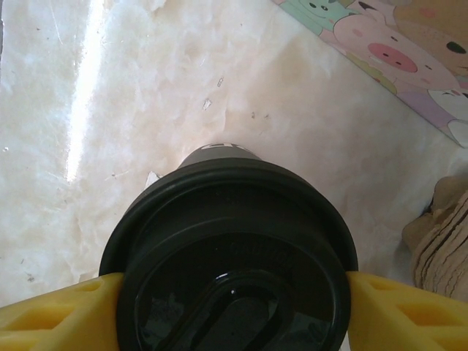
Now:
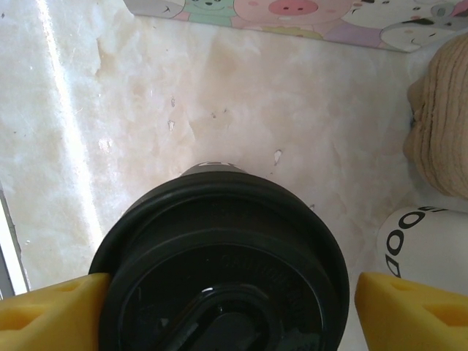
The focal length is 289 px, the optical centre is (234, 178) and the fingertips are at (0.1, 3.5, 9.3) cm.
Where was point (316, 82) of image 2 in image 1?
[365, 132]
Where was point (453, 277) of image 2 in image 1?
out of view
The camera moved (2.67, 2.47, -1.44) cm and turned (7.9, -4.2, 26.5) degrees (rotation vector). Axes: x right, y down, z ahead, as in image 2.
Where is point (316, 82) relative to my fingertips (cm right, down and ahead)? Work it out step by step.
In image 1: (365, 132)
Lens distortion: small
Without the rotation = (365, 132) rotated by (-7.9, 4.2, -26.5) degrees = (361, 111)
Parallax in x = 361 − 316 = 45 px
Pixels from centre = 361 − 234 = 127 px
Depth = (focal length × move right − pixels from centre × move ahead) / parallax = (289 × 2.67 − 127 × (-1.44)) / 45 = (771.63 − (-182.88)) / 45 = 954.51 / 45 = 21.2 cm
Right of the camera = (x − centre x) × depth / focal length = (316 − 234) × 21.2 / 289 = 6.0 cm
Down from the camera = (y − centre y) × depth / focal length = (82 − 178) × 21.2 / 289 = -7.0 cm
From the fingertips = (right, down, depth) − fingertips = (6.0, -7.0, 21.2) − (0.1, 3.5, 9.3) = (5.9, -10.5, 11.9) cm
Between the fingers? no
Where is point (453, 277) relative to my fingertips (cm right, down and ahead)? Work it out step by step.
In image 1: out of view, so can't triangulate
Depth by eye ≈ 15.8 cm
Right of the camera ≈ 12.2 cm
Down from the camera ≈ 5.5 cm
From the fingertips = (right, down, depth) − fingertips = (12.2, 5.5, 15.8) − (0.1, 3.5, 9.3) = (12.1, 2.0, 6.5) cm
Between the fingers? no
